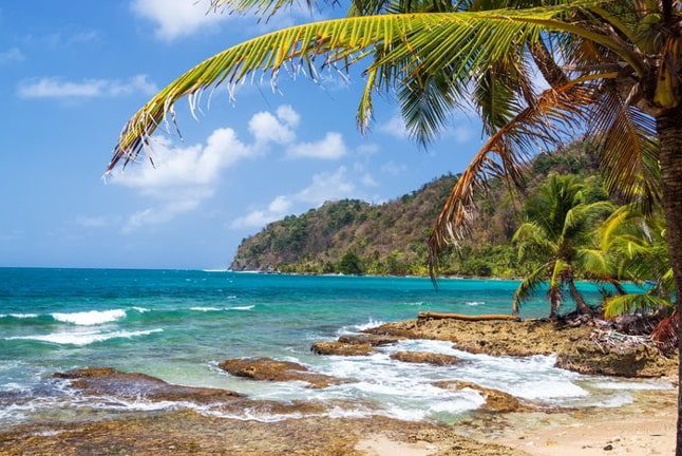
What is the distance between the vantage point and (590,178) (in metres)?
28.3

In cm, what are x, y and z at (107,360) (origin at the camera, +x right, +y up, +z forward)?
(-686, -389, 1712)

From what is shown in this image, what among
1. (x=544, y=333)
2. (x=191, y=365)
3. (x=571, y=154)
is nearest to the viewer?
(x=571, y=154)

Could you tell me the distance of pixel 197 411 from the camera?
10252 millimetres

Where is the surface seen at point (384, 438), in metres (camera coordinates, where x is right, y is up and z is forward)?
(0.62, -3.01, 8.43)

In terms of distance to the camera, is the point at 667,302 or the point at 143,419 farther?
the point at 667,302

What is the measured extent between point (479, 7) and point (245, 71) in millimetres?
2782

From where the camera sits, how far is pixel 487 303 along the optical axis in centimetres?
4355

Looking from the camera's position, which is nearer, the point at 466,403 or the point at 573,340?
the point at 466,403

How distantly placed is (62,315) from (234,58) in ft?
110

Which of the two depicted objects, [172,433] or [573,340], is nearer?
[172,433]

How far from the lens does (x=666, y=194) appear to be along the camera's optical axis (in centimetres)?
441

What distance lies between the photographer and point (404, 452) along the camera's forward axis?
777 cm

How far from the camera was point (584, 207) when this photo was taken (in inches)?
871

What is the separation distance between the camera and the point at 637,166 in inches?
231

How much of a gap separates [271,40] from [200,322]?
26.9 meters

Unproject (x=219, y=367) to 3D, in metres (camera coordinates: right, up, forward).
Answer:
(-3.21, -3.68, 15.41)

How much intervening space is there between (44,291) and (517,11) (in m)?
64.6

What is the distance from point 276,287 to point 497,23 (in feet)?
247

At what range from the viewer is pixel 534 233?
23.3m

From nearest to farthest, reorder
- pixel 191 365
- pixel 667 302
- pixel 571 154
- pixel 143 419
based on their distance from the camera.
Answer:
1. pixel 571 154
2. pixel 143 419
3. pixel 667 302
4. pixel 191 365

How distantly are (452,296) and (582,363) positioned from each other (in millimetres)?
40247

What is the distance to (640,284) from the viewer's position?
55.0 feet
